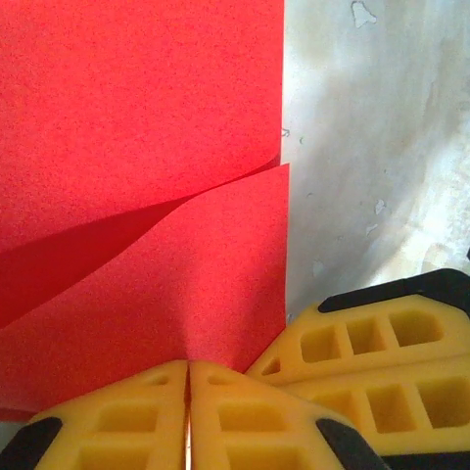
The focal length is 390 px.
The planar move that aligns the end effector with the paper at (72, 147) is 0.019m to the left and 0.058m up.
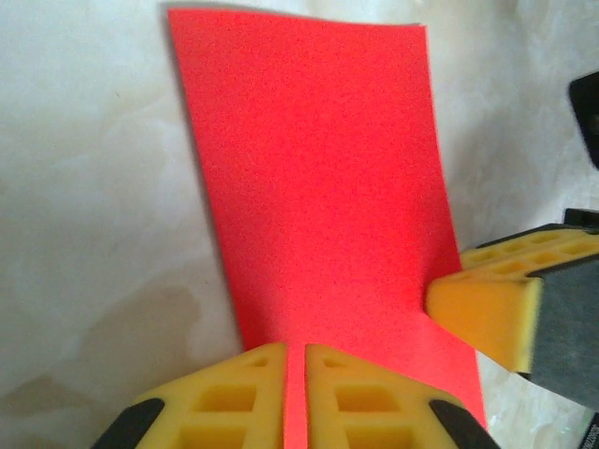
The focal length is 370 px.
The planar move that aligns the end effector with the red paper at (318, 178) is 0.006m to the right and 0.038m up.
